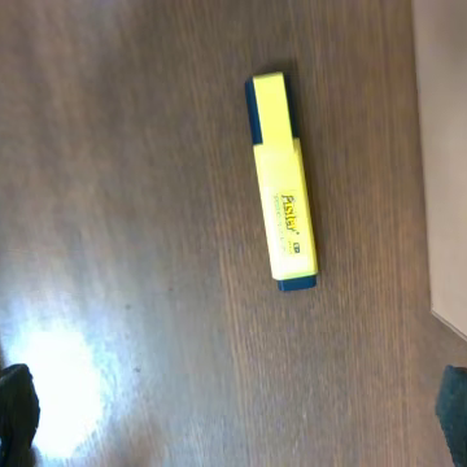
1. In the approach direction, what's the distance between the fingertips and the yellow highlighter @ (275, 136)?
15 centimeters
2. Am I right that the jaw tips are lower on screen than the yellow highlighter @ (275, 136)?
Yes
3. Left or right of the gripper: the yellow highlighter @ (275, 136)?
Right
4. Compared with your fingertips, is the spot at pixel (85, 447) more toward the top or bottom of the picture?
Bottom
